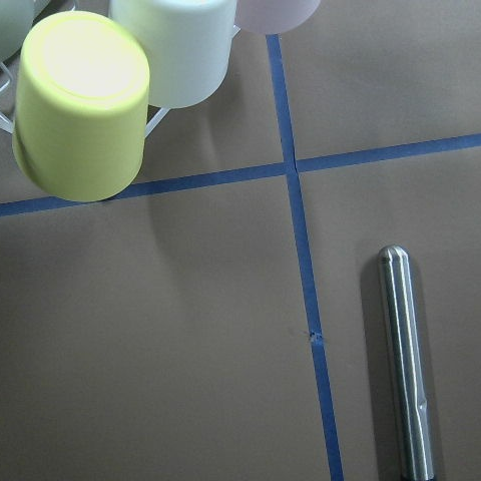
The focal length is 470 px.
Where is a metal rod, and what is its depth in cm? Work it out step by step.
Position in the image: (415, 445)
Opposite edges: (393, 365), (421, 361)
Size in pixels = sqrt((421 - 393)^2 + (365 - 361)^2) = 28 px
Physical size ≈ 2.0 cm
Distance from the camera = focal length * physical size / size in pixels = 470 * 2.0 / 28 = 33.6 cm
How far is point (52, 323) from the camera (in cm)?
36.0
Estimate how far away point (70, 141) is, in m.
0.221
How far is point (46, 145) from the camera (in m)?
0.228
